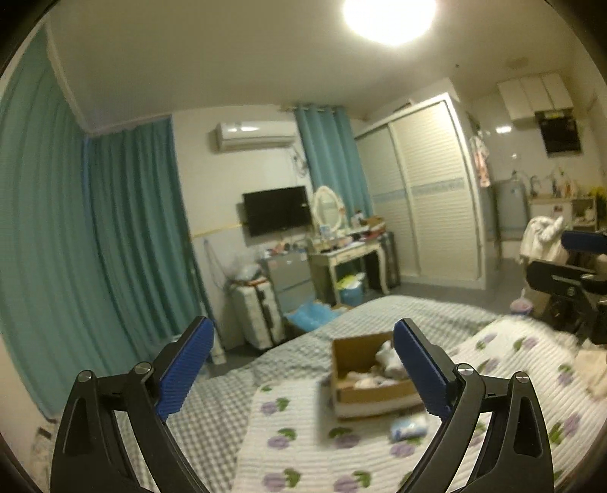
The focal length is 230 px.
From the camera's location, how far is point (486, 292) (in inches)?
70.44

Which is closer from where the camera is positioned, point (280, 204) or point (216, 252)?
point (216, 252)

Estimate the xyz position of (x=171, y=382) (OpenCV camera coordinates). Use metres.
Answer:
(-0.048, 0.047, 0.068)

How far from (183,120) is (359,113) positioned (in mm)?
2468

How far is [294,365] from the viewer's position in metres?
0.606

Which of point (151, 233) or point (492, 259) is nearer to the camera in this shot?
point (151, 233)

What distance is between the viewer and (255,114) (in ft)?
7.426

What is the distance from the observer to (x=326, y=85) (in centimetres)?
208.4

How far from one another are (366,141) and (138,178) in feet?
8.803

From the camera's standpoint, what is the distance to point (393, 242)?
8.615 feet

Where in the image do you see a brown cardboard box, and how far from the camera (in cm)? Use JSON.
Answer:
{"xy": [374, 394], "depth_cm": 36.5}

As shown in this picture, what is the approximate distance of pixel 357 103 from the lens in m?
2.659

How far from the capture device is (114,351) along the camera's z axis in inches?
48.36

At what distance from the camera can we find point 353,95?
241.4 cm

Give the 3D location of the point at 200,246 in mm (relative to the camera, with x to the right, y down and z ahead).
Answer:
(-914, -78, 2014)

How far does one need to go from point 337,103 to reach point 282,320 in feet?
8.950

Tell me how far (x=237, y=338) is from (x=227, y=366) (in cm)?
37.0
